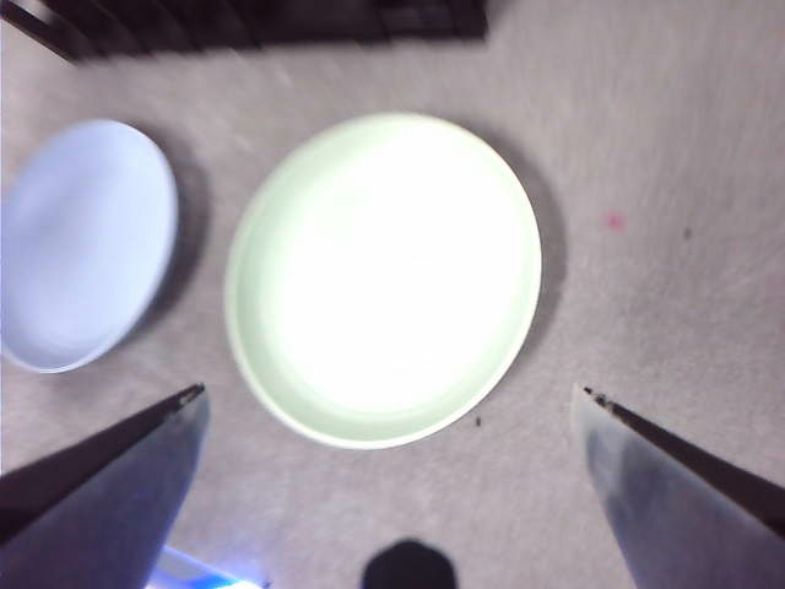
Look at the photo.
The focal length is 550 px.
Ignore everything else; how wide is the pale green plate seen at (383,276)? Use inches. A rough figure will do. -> About 8 in
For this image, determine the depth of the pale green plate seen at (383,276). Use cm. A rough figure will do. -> About 35 cm
